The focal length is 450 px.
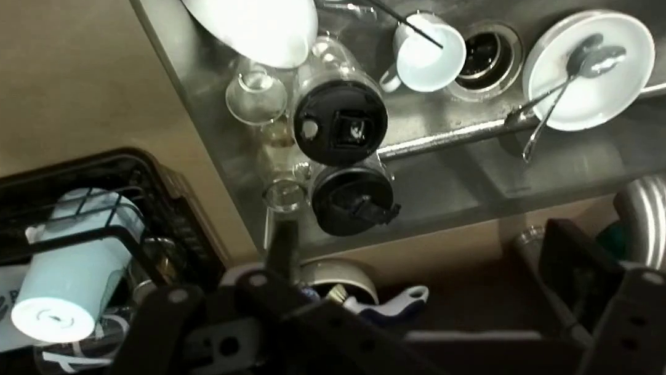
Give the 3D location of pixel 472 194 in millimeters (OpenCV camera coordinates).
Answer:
(195, 10, 629)

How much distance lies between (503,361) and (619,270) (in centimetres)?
5.9

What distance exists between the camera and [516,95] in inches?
26.25

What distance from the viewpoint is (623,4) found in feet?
1.948

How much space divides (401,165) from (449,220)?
0.138 meters

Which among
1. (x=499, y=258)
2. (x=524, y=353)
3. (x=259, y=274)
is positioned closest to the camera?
(x=524, y=353)

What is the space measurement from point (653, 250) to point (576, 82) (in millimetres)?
344

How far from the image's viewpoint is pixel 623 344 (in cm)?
8.4

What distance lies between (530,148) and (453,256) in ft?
0.654

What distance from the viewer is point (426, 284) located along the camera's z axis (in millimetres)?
654

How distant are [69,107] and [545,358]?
18.56 inches

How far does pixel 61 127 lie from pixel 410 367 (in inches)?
18.77

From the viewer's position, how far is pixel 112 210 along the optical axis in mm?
423

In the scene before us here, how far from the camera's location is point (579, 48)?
59.8 cm

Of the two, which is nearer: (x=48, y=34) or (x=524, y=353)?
(x=524, y=353)

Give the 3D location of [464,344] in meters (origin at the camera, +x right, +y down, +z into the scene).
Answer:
(0.028, 0.033, 0.095)

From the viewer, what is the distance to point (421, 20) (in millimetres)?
582

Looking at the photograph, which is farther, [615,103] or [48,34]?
[615,103]

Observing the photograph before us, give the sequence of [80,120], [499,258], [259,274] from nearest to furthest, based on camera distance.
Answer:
[259,274] → [80,120] → [499,258]

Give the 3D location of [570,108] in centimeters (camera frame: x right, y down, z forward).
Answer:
(34.1, -11.4, 64.6)

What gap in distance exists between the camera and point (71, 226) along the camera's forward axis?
41.5 cm

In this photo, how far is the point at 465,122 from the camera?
2.263ft

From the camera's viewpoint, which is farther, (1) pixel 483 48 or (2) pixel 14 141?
(1) pixel 483 48
